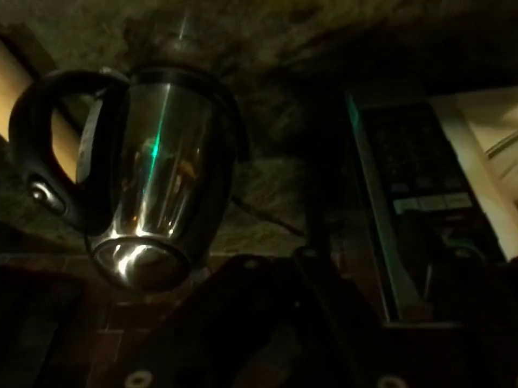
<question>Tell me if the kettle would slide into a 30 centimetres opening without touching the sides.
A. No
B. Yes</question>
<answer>B</answer>
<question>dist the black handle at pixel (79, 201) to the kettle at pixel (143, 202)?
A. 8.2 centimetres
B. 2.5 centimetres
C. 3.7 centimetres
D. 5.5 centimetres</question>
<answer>D</answer>
